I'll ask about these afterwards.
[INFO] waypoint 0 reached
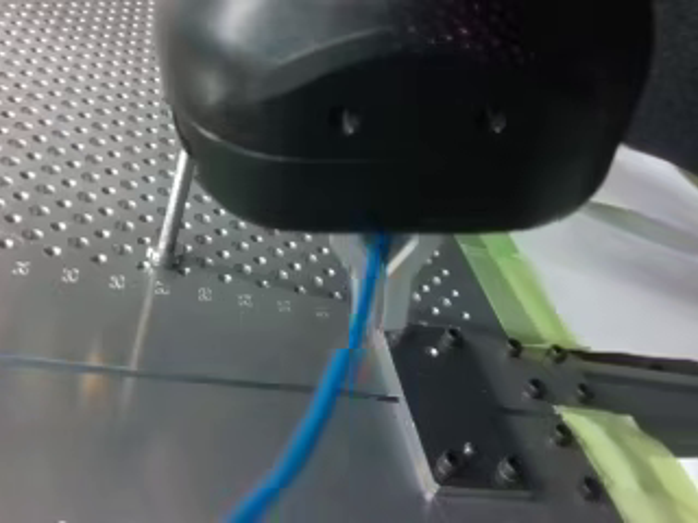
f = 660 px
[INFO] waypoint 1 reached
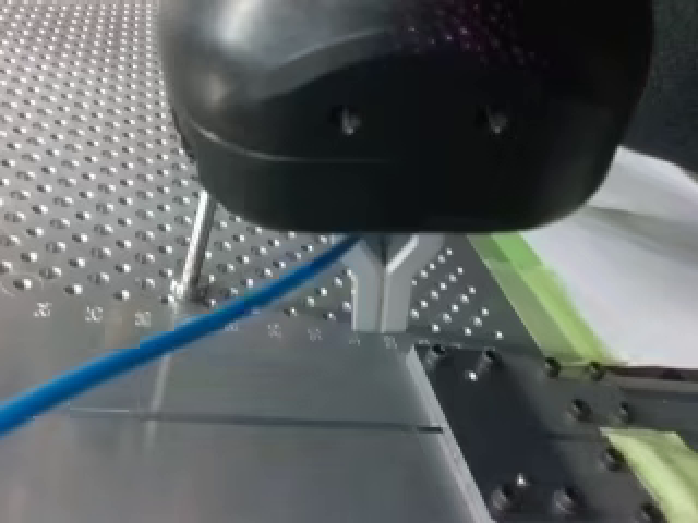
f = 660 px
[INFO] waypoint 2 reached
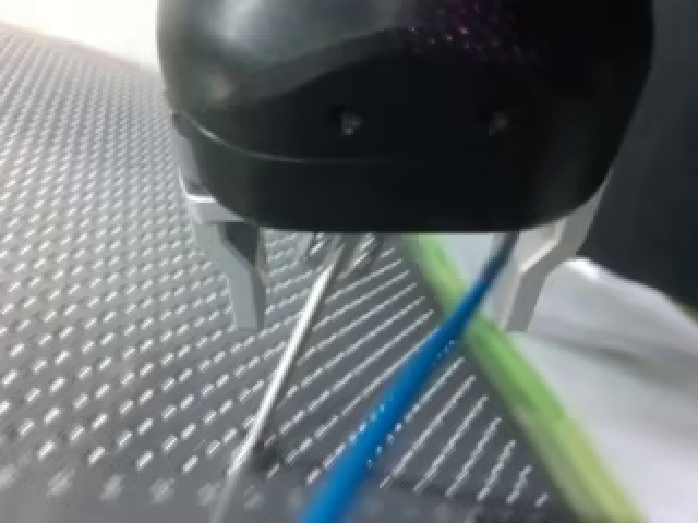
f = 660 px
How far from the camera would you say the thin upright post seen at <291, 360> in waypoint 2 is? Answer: Estimated at 28.5cm.
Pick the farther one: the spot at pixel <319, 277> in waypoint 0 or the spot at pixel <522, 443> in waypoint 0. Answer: The spot at pixel <319, 277> in waypoint 0 lies farther out.
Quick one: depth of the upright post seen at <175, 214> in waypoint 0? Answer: Depth: 31.0cm.
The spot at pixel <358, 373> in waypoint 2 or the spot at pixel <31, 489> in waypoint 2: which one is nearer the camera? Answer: The spot at pixel <31, 489> in waypoint 2 sits closer.
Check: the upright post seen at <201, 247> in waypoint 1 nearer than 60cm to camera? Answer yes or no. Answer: yes
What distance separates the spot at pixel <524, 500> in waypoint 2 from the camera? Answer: It's 36.2cm away.
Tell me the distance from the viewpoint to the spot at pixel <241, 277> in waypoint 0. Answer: I'd estimate 33.5cm.
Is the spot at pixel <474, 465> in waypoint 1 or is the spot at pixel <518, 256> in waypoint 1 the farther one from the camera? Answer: The spot at pixel <518, 256> in waypoint 1 is the more distant one.
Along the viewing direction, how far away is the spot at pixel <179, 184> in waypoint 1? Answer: Estimated at 39.3cm.
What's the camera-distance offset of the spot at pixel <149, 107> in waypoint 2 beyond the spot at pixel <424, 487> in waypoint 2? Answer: I'd say 35.3cm.
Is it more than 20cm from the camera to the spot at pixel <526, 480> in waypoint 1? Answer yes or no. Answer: yes
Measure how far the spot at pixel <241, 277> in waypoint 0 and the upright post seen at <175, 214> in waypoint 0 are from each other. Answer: 4.7cm or so.
